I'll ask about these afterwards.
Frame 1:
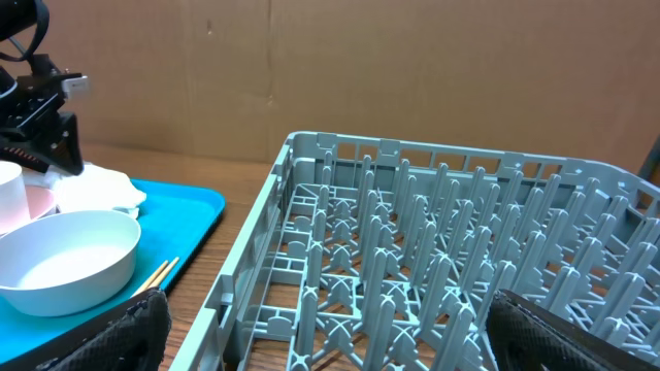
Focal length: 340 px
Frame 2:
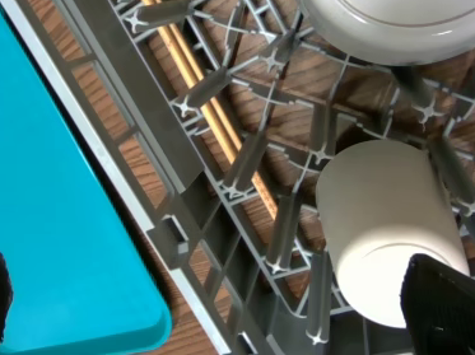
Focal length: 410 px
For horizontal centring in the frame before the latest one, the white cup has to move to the right.
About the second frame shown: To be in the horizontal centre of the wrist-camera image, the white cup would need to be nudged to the left.
